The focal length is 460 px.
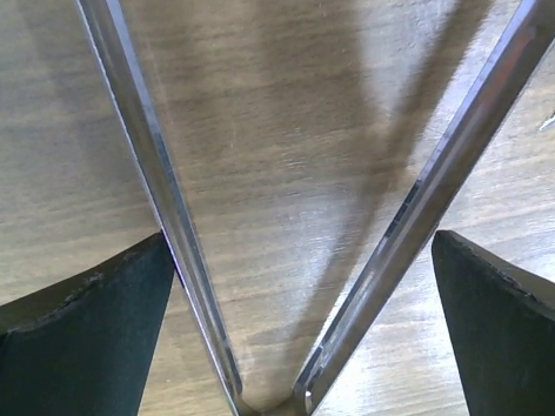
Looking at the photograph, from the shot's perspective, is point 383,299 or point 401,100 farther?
point 383,299

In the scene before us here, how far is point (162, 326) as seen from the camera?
0.183 m

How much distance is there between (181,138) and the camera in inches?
5.59

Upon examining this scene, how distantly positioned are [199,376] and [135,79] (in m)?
0.128

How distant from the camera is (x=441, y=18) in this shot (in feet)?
0.410

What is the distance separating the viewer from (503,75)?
0.131m

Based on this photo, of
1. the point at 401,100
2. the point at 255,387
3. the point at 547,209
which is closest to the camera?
the point at 401,100

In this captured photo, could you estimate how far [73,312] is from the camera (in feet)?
0.300

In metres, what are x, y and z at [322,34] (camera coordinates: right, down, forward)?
(0.013, -0.049, 0.127)

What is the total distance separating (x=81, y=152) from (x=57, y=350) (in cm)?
7.4

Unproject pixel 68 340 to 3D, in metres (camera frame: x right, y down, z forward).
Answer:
(-0.039, 0.025, 0.090)

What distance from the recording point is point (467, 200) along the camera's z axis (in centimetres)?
15.7

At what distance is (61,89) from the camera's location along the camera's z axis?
0.436ft

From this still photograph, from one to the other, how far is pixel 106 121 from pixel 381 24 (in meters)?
0.085

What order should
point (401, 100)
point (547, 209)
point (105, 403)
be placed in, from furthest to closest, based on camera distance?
1. point (547, 209)
2. point (401, 100)
3. point (105, 403)

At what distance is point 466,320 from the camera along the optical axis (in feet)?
0.394

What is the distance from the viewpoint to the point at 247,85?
0.134 m

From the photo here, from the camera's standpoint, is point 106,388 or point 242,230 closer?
point 106,388

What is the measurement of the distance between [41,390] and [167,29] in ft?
0.299

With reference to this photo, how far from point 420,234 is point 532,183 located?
0.043 metres

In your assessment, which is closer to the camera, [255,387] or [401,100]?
[401,100]

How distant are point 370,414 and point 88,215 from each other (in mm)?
157

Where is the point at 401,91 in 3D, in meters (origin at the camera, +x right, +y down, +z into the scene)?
(0.038, -0.036, 0.136)
